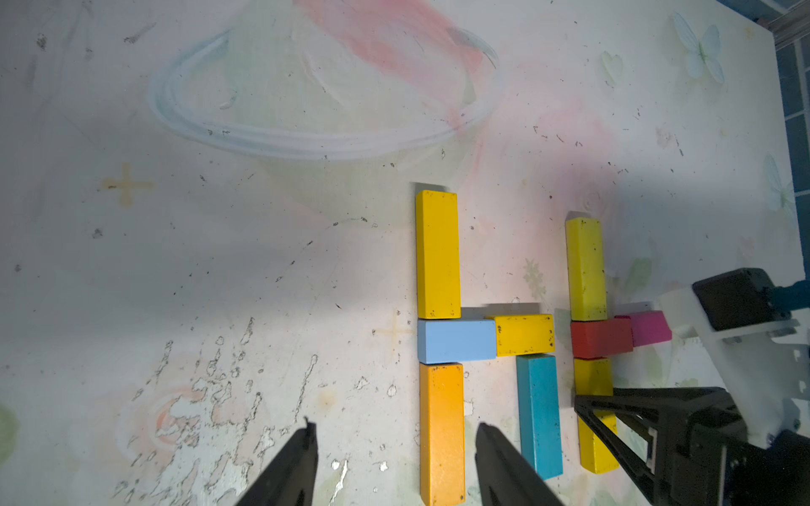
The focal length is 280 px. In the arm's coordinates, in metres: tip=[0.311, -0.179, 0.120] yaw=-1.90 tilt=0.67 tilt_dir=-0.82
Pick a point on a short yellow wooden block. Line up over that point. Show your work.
Short yellow wooden block: pixel (524, 334)
Going straight down, the gripper lands at: (343, 364)
Gap right in the image ≈ 0.141 m
Gap up in the image ≈ 0.014 m
Image right, in the arm's axes = (cos(yaw), sin(yaw)) = (cos(-1.90), sin(-1.90)) = (-0.323, -0.946)
Image up, in the arm's axes = (-sin(yaw), cos(yaw)) = (0.946, -0.323)
Move = gap right × image right + gap up × image up = 0.141 × (-0.323, -0.946) + 0.014 × (0.946, -0.323) = (-0.032, -0.138) m
New position = tip + move = (0.311, -0.179) + (-0.032, -0.138) = (0.279, -0.317) m
Length of the move = √((-0.032)² + (-0.138)²) = 0.142 m
Lined up before the move (within 0.02 m)? 0.142 ≥ 0.02, so no
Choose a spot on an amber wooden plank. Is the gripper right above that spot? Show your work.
Amber wooden plank: pixel (441, 433)
Going straight down, the gripper lands at: (343, 364)
Gap right in the image ≈ 0.067 m
Gap up in the image ≈ -0.047 m
Image right, in the arm's axes = (cos(yaw), sin(yaw)) = (cos(-1.90), sin(-1.90)) = (-0.323, -0.946)
Image up, in the arm's axes = (-sin(yaw), cos(yaw)) = (0.946, -0.323)
Move = gap right × image right + gap up × image up = 0.067 × (-0.323, -0.946) + (-0.047) × (0.946, -0.323) = (-0.066, -0.048) m
New position = tip + move = (0.311, -0.179) + (-0.066, -0.048) = (0.245, -0.227) m
Length of the move = √((-0.066)² + (-0.048)²) = 0.082 m
Lined up (within 0.02 m)? 0.082 ≥ 0.02, so no
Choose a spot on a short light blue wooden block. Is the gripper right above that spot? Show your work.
Short light blue wooden block: pixel (456, 340)
Going straight down, the gripper lands at: (343, 364)
Gap right in the image ≈ 0.079 m
Gap up in the image ≈ 0.013 m
Image right, in the arm's axes = (cos(yaw), sin(yaw)) = (cos(-1.90), sin(-1.90)) = (-0.323, -0.946)
Image up, in the arm's axes = (-sin(yaw), cos(yaw)) = (0.946, -0.323)
Move = gap right × image right + gap up × image up = 0.079 × (-0.323, -0.946) + 0.013 × (0.946, -0.323) = (-0.013, -0.079) m
New position = tip + move = (0.311, -0.179) + (-0.013, -0.079) = (0.298, -0.258) m
Length of the move = √((-0.013)² + (-0.079)²) = 0.080 m
Lined up (within 0.02 m)? 0.080 ≥ 0.02, so no
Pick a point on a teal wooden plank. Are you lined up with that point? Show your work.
Teal wooden plank: pixel (539, 416)
Going straight down, the gripper lands at: (343, 364)
Gap right in the image ≈ 0.154 m
Gap up in the image ≈ -0.047 m
Image right, in the arm's axes = (cos(yaw), sin(yaw)) = (cos(-1.90), sin(-1.90)) = (-0.323, -0.946)
Image up, in the arm's axes = (-sin(yaw), cos(yaw)) = (0.946, -0.323)
Move = gap right × image right + gap up × image up = 0.154 × (-0.323, -0.946) + (-0.047) × (0.946, -0.323) = (-0.094, -0.131) m
New position = tip + move = (0.311, -0.179) + (-0.094, -0.131) = (0.217, -0.310) m
Length of the move = √((-0.094)² + (-0.131)²) = 0.161 m
Lined up (within 0.02 m)? 0.161 ≥ 0.02, so no
